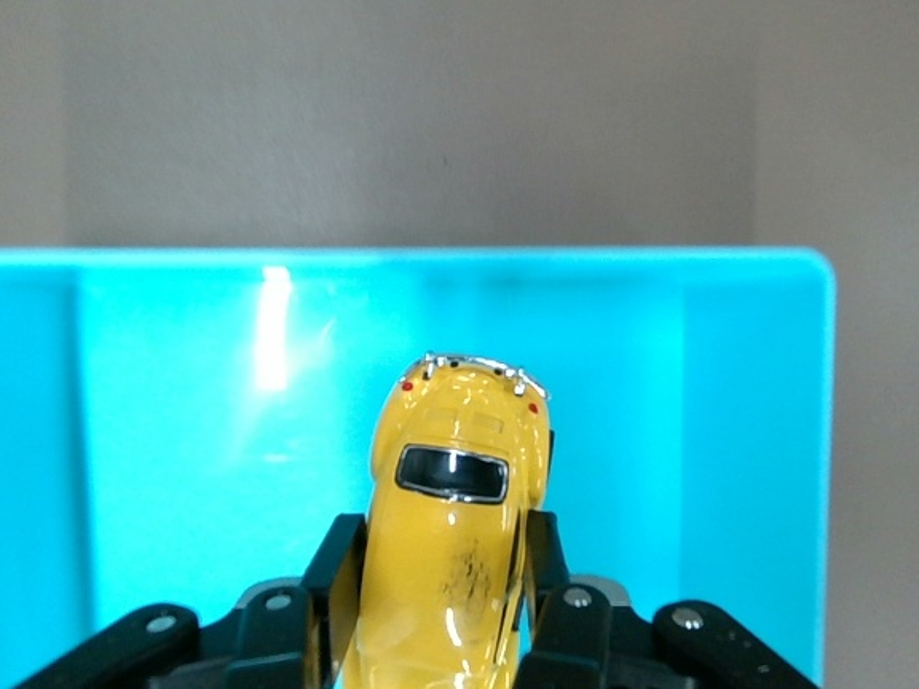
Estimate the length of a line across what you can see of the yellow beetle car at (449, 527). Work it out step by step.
True size ≈ 3.6 cm
Opposite edges: (370, 517), (521, 537)
Size in the image = √((521 − 370)² + (537 − 517)²) = 152 px
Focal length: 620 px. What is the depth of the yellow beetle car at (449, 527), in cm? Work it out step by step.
Depth = focal length × true size / size in the image = 620 × 3.6 / 152 = 14.7 cm
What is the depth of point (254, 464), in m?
0.29
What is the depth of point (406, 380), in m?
0.16
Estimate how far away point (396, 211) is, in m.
0.30
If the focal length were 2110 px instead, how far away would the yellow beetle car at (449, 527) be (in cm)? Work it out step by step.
Depth = focal length × true size / size in the image = 2110 × 3.6 / 152 = 50.0 cm
